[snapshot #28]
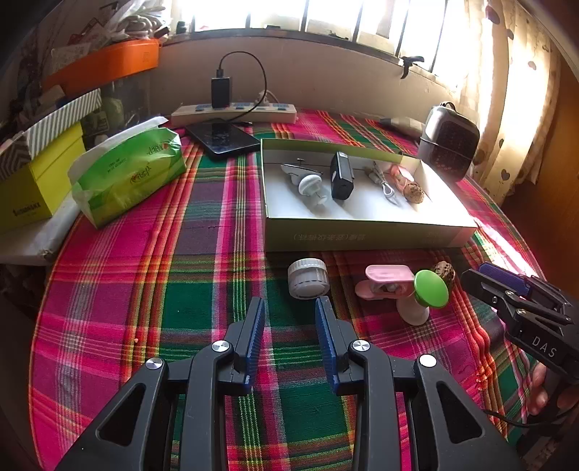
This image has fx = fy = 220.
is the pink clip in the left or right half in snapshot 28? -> right
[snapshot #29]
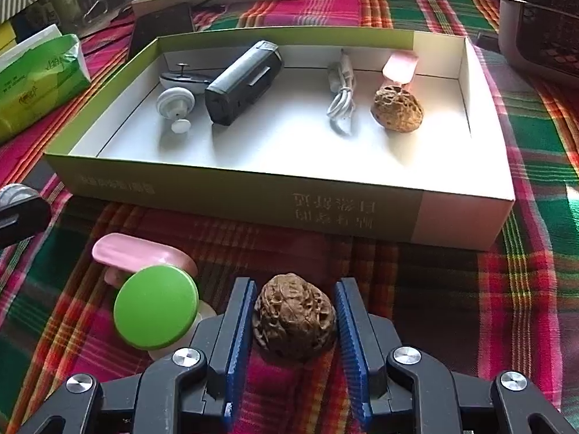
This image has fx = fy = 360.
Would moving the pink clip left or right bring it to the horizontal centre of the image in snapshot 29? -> right
